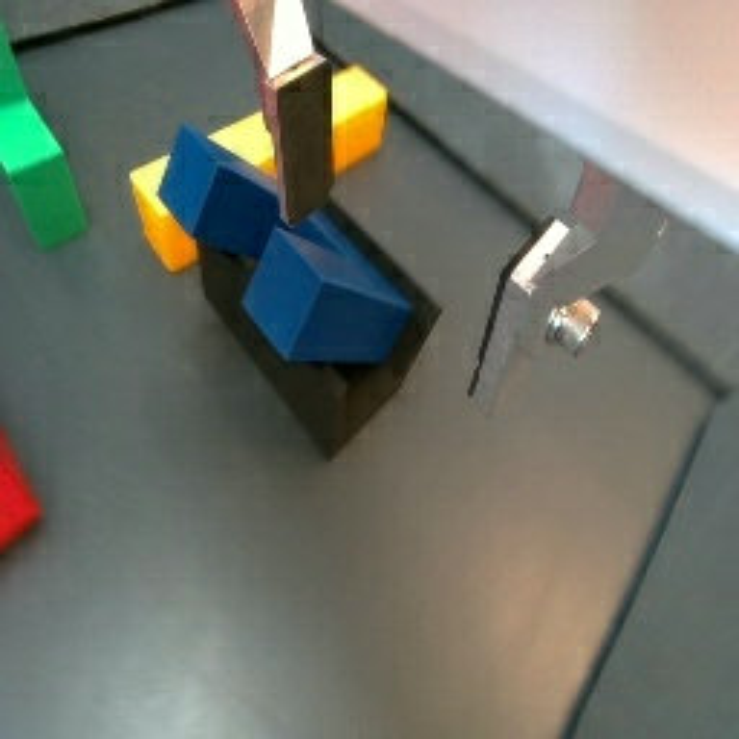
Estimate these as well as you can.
### From the camera's viewpoint, is pixel (119, 685) closer in than pixel (604, 99)? Return a boolean.
False

### the depth at pixel (56, 411)? Measure in centimeters.
In this image, the depth of pixel (56, 411) is roughly 23.9 cm.

### What's the camera depth reading for pixel (333, 41)? Measure in centimeters.
In this image, the depth of pixel (333, 41) is roughly 44.7 cm.

### Which of pixel (515, 209) and pixel (235, 165) is the camera farther from?
Of pixel (515, 209) and pixel (235, 165), the one farther from the camera is pixel (515, 209).

### Could you estimate how far pixel (682, 388) is from the camera? Measure in centimeters.
The image puts pixel (682, 388) at a depth of 31.1 cm.

